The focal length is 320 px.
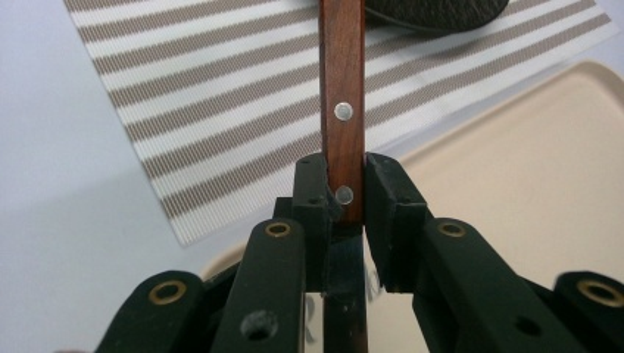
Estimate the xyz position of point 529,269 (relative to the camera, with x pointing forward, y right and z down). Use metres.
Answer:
(0.195, 0.133, 0.057)

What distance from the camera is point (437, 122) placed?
0.719 feet

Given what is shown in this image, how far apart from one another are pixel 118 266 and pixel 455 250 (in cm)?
14.3

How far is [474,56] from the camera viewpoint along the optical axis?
0.253m

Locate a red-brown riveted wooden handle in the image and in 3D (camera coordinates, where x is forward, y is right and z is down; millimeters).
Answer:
[342, 88], at (97, 9, -27)

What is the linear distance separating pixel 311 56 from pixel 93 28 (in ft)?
0.420

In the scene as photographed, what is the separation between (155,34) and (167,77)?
0.102ft

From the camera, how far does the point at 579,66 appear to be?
26.7 cm

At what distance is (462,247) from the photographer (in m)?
0.067

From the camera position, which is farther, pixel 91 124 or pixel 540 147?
pixel 540 147

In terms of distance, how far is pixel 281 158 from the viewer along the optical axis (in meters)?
0.181

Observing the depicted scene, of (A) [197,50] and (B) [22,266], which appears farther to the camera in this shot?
(A) [197,50]

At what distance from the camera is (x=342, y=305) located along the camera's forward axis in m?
0.090

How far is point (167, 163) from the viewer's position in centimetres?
16.4

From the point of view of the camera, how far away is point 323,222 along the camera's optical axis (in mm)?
75

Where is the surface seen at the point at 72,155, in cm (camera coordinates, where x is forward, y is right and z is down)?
(15.5, -11.7, -1.1)

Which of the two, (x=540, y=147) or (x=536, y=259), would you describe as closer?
(x=536, y=259)

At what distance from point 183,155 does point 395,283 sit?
131 mm
